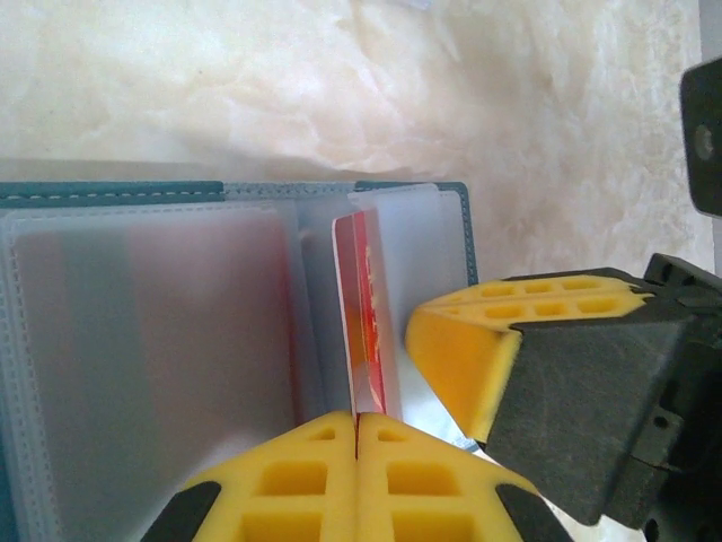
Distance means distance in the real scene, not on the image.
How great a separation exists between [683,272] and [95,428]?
16.7 centimetres

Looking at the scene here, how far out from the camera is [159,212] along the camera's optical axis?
9.7 centimetres

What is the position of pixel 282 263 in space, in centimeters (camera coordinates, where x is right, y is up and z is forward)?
(-1.9, 0.3, 11.8)

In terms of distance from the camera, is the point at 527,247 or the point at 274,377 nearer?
the point at 274,377

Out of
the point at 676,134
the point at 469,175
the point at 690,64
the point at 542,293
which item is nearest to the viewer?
the point at 542,293

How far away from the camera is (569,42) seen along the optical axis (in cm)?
25.1

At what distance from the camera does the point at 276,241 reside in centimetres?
11.7

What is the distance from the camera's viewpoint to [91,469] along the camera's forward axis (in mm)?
86

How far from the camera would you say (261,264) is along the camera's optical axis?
0.113 metres

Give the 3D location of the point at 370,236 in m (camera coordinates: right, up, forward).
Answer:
(0.005, 0.011, 0.130)

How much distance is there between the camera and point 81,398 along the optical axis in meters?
0.085

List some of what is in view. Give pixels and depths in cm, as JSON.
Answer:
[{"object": "holder", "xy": [113, 192], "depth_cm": 9.4}]

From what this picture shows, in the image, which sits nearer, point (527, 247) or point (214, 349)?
point (214, 349)

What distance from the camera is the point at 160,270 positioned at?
9.6 cm

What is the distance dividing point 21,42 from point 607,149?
305 mm

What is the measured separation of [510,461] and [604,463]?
0.022 metres

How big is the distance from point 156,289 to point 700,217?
53.4 cm

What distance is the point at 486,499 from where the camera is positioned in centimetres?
6.0
